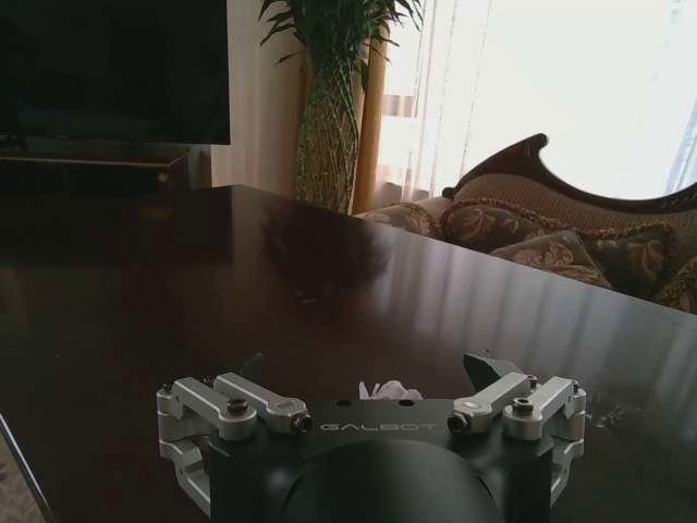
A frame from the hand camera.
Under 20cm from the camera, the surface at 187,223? No.
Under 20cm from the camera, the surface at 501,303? No.
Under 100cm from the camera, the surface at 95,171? No.
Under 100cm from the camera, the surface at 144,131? No.
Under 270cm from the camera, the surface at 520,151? Yes.
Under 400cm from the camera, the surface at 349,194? Yes.
